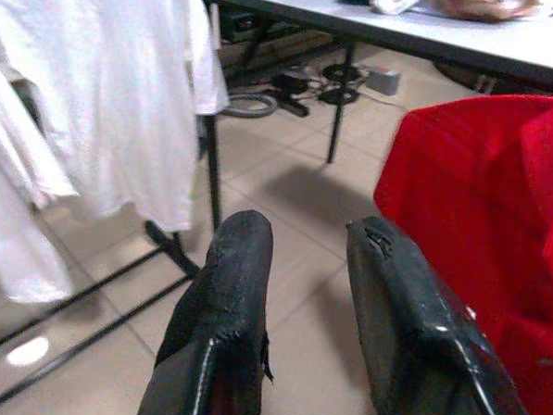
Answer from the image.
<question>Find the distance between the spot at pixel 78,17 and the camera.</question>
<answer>Roughly 21.3in.</answer>
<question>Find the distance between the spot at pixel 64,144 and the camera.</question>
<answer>Roughly 25.3in.</answer>
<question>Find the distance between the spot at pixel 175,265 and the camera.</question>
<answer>Roughly 38.2in.</answer>
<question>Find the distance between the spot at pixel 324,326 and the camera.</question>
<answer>Roughly 34.3in.</answer>
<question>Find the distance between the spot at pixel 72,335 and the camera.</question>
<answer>Roughly 32.7in.</answer>
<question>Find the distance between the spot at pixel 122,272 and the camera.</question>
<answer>Roughly 36.7in.</answer>
